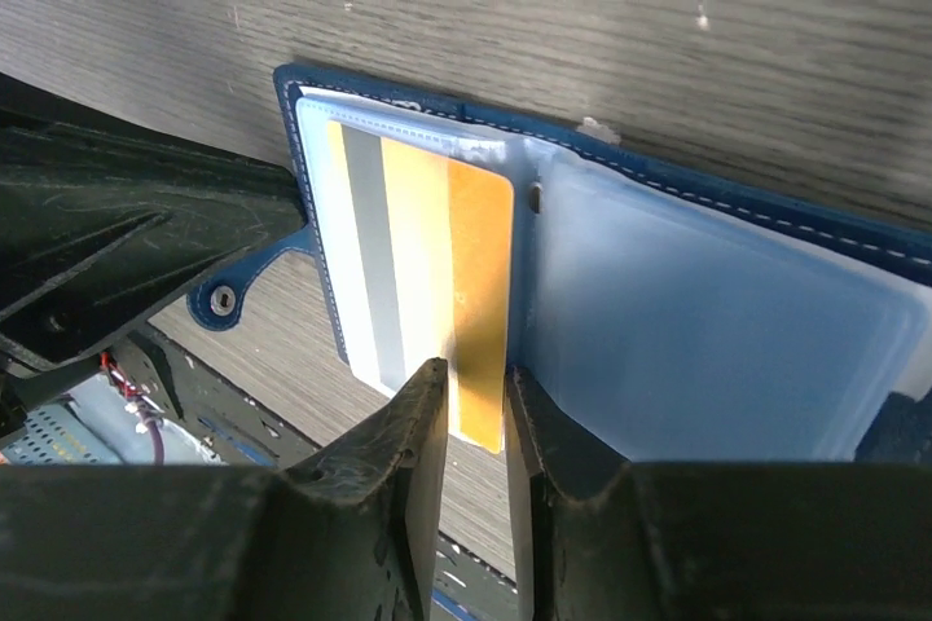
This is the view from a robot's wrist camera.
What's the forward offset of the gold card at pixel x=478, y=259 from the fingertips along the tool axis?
0.4 inches

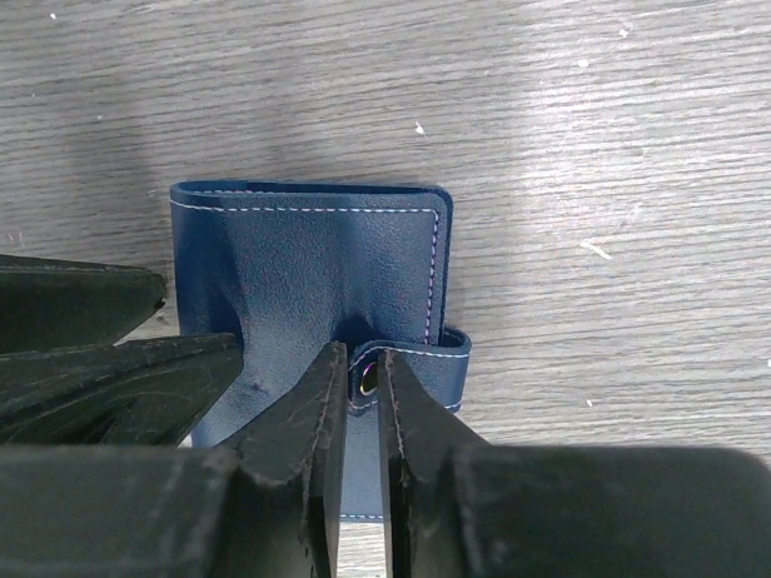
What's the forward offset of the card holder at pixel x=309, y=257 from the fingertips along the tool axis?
0.8 inches

